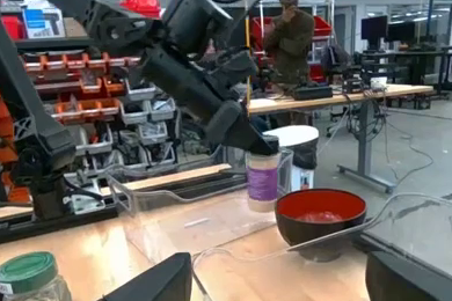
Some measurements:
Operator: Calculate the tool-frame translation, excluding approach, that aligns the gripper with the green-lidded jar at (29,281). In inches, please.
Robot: Left by 6.7 inches, then down by 3.9 inches.
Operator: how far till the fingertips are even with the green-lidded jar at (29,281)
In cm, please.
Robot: 14.6 centimetres.
